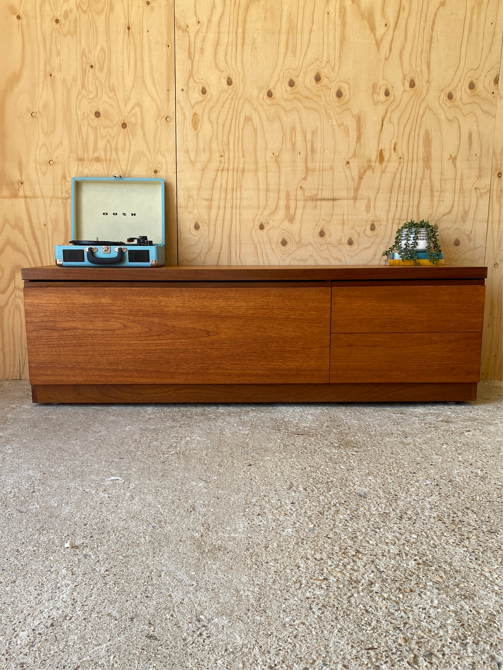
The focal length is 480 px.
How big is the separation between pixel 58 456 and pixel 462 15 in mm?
2690

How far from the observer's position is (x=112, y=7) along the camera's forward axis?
232 centimetres

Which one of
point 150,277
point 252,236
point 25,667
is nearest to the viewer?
point 25,667

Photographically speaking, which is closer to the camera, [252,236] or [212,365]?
[212,365]

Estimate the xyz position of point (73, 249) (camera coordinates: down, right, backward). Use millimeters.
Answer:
(-367, -763, -2047)

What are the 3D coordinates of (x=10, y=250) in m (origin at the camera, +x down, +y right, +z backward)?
(-0.43, -1.24, -2.45)

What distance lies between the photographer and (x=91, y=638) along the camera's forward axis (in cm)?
81

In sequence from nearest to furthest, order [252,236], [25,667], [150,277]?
1. [25,667]
2. [150,277]
3. [252,236]

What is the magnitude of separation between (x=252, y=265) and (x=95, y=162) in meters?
0.95

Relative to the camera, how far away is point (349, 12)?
7.61ft

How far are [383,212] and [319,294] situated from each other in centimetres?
74

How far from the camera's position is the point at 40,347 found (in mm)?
2047

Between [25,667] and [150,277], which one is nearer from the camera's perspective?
[25,667]

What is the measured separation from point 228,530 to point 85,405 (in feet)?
4.05

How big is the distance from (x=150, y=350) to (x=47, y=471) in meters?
0.71

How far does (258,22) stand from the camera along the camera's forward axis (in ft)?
7.63

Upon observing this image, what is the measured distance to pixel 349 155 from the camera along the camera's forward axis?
7.91 ft

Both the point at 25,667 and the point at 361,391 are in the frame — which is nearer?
the point at 25,667

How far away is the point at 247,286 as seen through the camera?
2033 mm

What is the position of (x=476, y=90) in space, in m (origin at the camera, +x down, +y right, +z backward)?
(-1.22, 1.12, -2.38)

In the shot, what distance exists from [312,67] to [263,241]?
88cm

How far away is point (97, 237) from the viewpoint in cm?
244

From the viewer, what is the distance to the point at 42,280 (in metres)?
2.03
